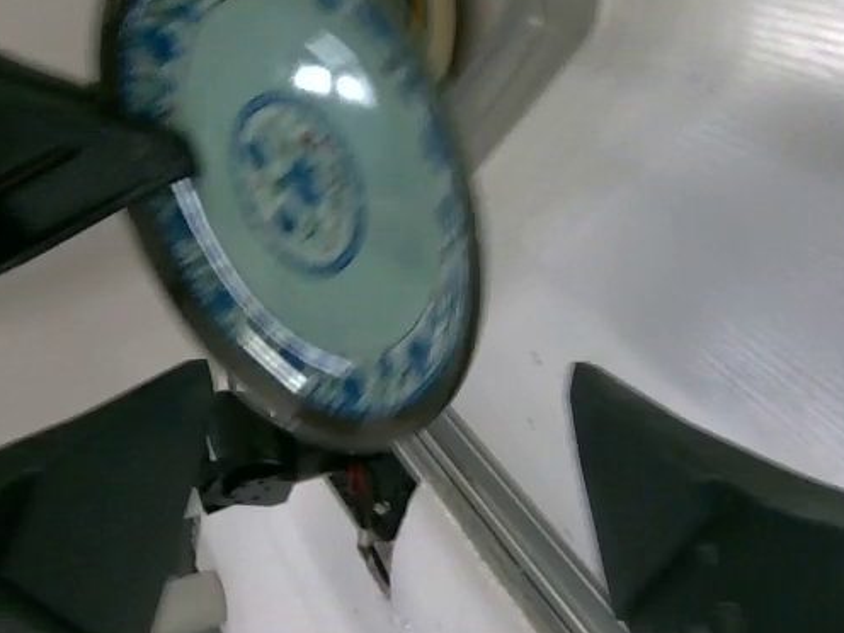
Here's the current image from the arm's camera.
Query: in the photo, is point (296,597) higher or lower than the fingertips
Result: lower
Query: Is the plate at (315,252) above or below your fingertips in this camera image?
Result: above
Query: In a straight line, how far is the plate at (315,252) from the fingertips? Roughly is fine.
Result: 58 mm
